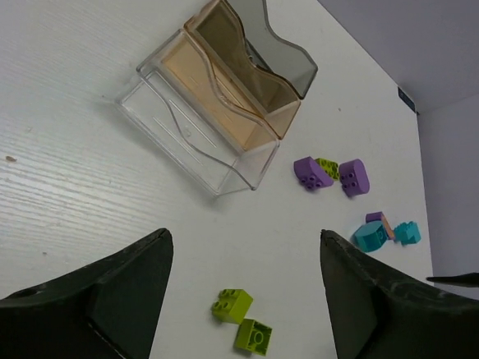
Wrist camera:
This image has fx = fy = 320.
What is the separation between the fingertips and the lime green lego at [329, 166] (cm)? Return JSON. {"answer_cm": 39.9}
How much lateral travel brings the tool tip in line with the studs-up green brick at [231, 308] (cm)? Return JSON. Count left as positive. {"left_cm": 2.1}
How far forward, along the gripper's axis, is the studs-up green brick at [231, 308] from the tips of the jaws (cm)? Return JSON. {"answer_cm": 4.3}
